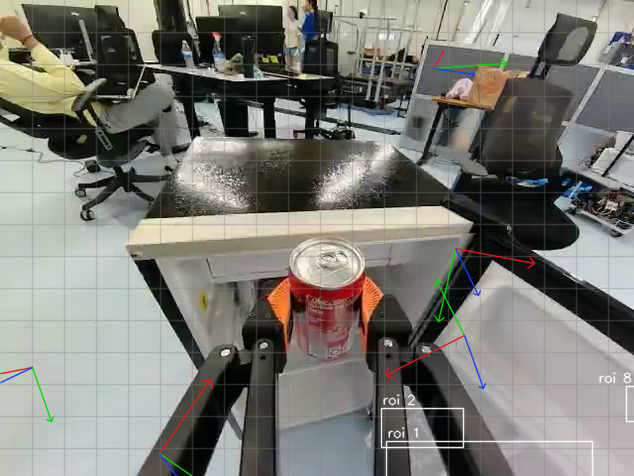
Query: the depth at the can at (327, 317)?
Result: 181 mm
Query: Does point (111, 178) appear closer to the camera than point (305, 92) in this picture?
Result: Yes
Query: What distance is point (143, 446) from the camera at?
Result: 695 mm
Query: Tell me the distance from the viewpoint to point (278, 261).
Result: 330 mm
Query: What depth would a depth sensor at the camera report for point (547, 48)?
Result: 1024 mm
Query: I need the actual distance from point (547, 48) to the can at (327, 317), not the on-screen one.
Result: 1619 mm
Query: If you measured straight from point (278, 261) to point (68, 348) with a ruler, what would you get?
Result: 1166 mm
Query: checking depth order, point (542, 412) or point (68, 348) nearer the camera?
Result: Point (542, 412)
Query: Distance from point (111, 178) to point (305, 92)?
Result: 1747 mm
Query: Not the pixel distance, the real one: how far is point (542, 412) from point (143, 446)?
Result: 1008 mm
